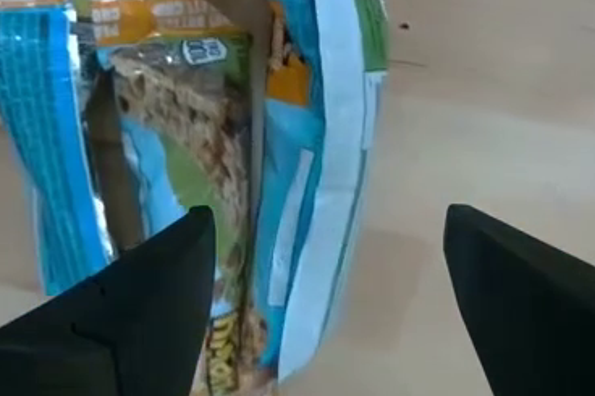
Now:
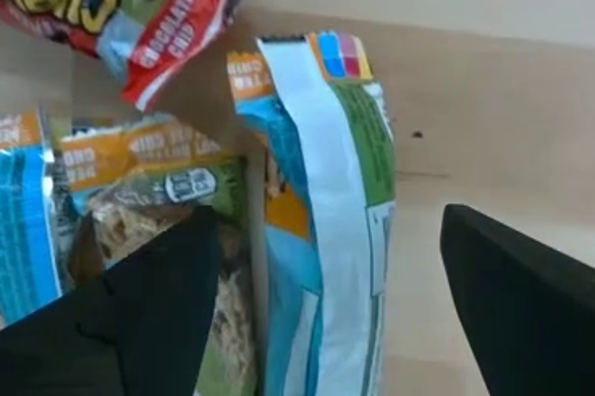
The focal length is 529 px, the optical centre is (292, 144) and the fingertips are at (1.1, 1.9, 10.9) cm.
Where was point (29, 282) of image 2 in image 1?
[54, 127]
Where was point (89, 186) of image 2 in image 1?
[113, 44]
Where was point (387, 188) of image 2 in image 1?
[381, 59]
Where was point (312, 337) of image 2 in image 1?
[307, 189]
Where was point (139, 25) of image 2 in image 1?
out of view
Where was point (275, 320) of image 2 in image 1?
[269, 181]
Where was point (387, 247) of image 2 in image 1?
[377, 111]
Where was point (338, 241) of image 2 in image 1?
[339, 95]
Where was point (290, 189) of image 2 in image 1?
[294, 60]
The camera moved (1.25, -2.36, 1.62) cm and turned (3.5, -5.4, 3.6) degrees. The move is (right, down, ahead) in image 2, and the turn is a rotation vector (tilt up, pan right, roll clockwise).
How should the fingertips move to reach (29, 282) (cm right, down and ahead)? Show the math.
Same point in image 1: (54, 127)
Lens distortion: small
Without the rotation = (54, 127) rotated by (-3.5, 5.4, -3.6) degrees = (112, 172)
Parallax in y = 172 − 282 = -110 px
Pixels from centre = 172 − 144 = 28 px
Depth = (focal length × move down − pixels from centre × move ahead) ÷ parallax = (529 × (-2.36) − 28 × 1.62) ÷ (-110) = (-1248.44 − 45.36) ÷ (-110) = -1293.8 ÷ (-110) = 11.8 cm
Right of the camera = (x − centre x) × depth ÷ focal length = (29 − 292) × 11.8 ÷ 529 = -5.9 cm
Down from the camera = (y − centre y) × depth ÷ focal length = (282 − 144) × 11.8 ÷ 529 = 3.1 cm
From the fingertips = (right, down, depth) − fingertips = (-5.9, 3.1, 11.8) − (1.1, 1.9, 10.9) = (-7.0, 1.2, 0.9) cm
Would the fingertips close on that exact spot? no
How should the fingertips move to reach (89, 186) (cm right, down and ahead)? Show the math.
Same point in image 1: (113, 44)
Lens distortion: small
Without the rotation = (113, 44) rotated by (-3.5, 5.4, -3.6) degrees = (164, 89)
Parallax in y = 89 − 186 = -97 px
Pixels from centre = 89 − 144 = -55 px
Depth = (focal length × move down − pixels from centre × move ahead) ÷ parallax = (529 × (-2.36) − (-55) × 1.62) ÷ (-97) = (-1248.44 − (-89.1)) ÷ (-97) = -1159.34 ÷ (-97) = 12.0 cm
Right of the camera = (x − centre x) × depth ÷ focal length = (89 − 292) × 12.0 ÷ 529 = -4.6 cm
Down from the camera = (y − centre y) × depth ÷ focal length = (186 − 144) × 12.0 ÷ 529 = 1.0 cm
From the fingertips = (right, down, depth) − fingertips = (-4.6, 1.0, 12.0) − (1.1, 1.9, 10.9) = (-5.7, -0.9, 1.1) cm
Would the fingertips close on that exact spot? no
